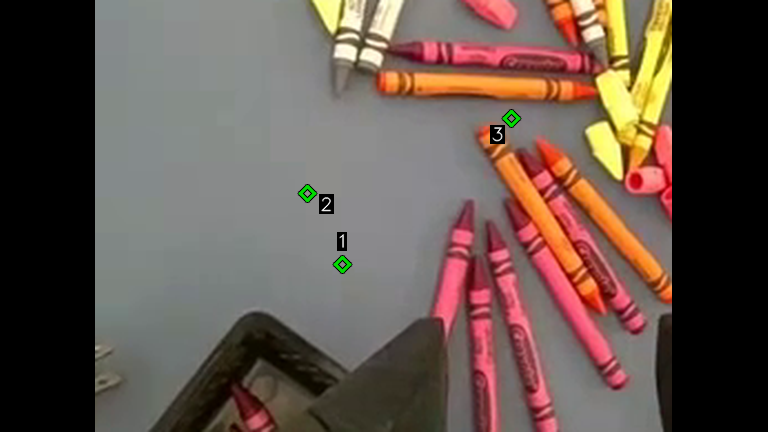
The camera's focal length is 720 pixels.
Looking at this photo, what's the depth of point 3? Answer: Point 3 is at a depth of 11.4 inches.
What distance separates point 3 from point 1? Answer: In the real scene, point 3 and point 1 are separated by 3.5 inches, point to point.
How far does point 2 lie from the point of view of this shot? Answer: Along the camera's viewing axis, point 2 is 10.8 inches out.
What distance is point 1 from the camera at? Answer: Seen from the camera, point 1 lies at a depth of 10.8 inches.
